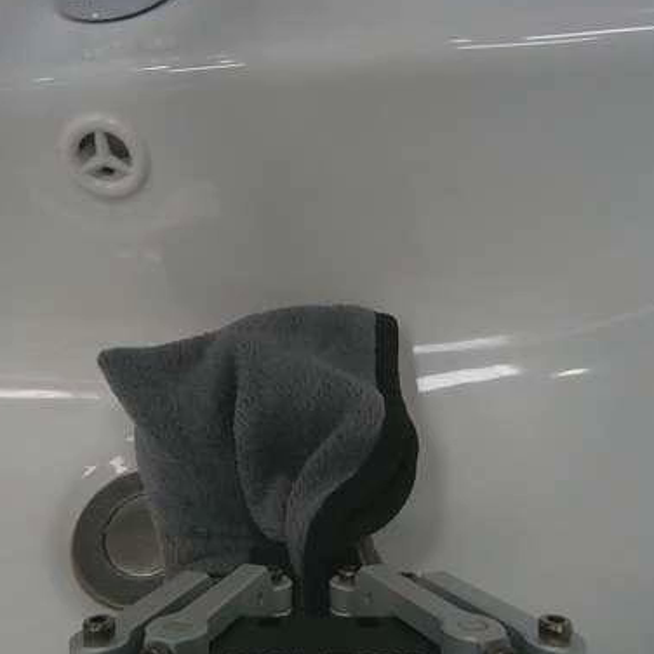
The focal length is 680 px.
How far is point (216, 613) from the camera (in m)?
0.132
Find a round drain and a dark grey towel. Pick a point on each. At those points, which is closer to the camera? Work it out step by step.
Round drain: pixel (108, 157), depth ≈ 21.4 cm
Dark grey towel: pixel (273, 439), depth ≈ 18.5 cm
Depths: 18.5 < 21.4
Closer: dark grey towel
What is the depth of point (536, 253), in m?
0.216
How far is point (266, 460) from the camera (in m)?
0.186
